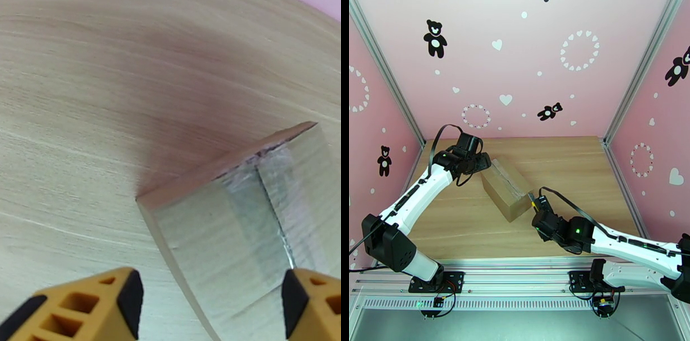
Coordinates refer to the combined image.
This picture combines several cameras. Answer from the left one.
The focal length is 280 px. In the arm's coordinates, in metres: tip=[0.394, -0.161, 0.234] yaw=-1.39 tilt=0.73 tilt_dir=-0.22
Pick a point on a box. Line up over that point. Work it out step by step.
Box: pixel (272, 216)
Where the gripper would land: (178, 250)
Offset right in the image ≈ 0.059 m
Offset up in the image ≈ 0.018 m
Image right, in the arm's axes = (cos(yaw), sin(yaw)) = (cos(-1.39), sin(-1.39)) = (0.180, -0.984)
Image up, in the arm's axes = (-sin(yaw), cos(yaw)) = (0.984, 0.180)
Move = offset right × image right + offset up × image up = 0.059 × (0.180, -0.984) + 0.018 × (0.984, 0.180) = (0.028, -0.055) m
Target = tip + move = (0.394, -0.161) + (0.028, -0.055) = (0.422, -0.216) m
Length of the move = √(0.028² + (-0.055)²) = 0.062 m
Lined up before moving (within 0.02 m)? 0.062 ≥ 0.02, so no
